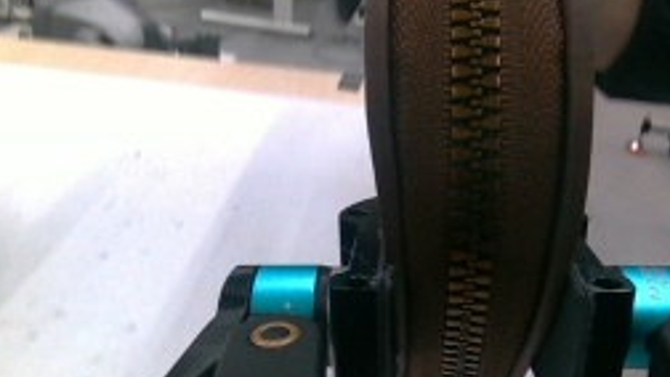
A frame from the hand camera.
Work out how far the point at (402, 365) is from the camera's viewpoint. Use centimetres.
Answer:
8.6 centimetres
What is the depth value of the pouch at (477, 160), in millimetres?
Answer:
73 millimetres
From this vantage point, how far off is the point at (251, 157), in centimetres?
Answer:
39.9 centimetres
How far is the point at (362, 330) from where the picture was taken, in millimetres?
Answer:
79 millimetres
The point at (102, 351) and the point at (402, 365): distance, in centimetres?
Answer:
19.8 centimetres
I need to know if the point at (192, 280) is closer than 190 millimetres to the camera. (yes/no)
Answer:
No
